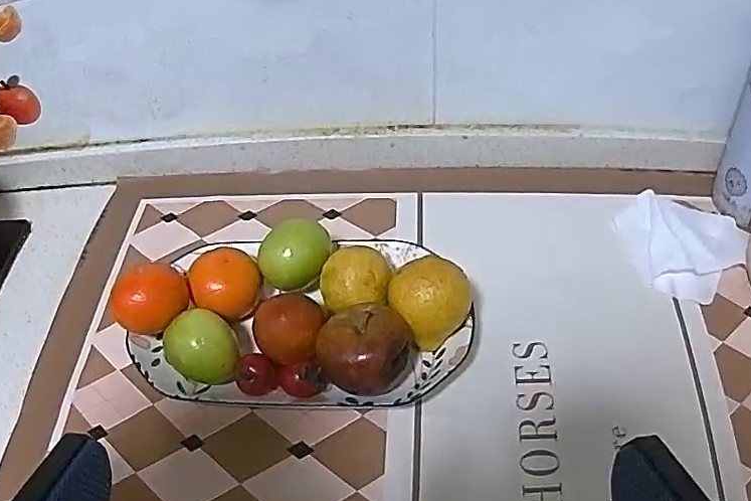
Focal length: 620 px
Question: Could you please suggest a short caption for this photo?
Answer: Assorted fruit on a kitchen counter

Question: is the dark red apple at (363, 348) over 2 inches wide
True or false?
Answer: true

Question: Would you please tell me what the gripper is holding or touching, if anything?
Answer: The gripper does not appear to be holding anything, as its two dark fingers are apart with nothing between their tips.

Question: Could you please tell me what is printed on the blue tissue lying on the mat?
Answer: The tissue is white, with no visible print.

